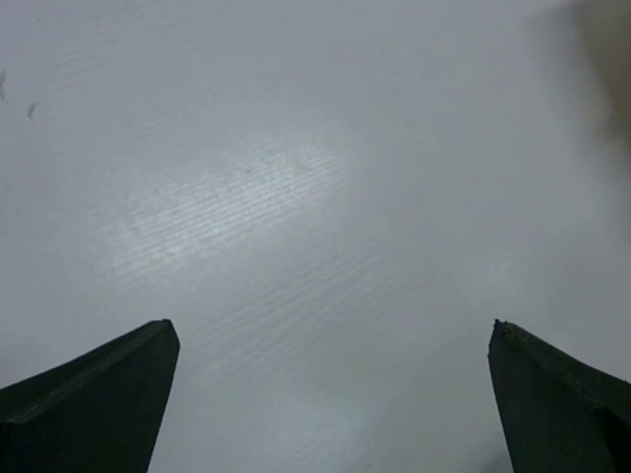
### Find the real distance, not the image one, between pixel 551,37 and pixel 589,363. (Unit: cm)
Roughly 29.1 cm.

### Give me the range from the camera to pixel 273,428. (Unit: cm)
Roughly 32.5 cm.

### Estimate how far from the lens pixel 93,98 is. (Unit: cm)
Roughly 29.9 cm.

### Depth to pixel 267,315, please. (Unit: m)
Roughly 0.331 m.

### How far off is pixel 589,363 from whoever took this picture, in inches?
Roughly 18.2 in.

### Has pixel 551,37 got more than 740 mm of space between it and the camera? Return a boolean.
False

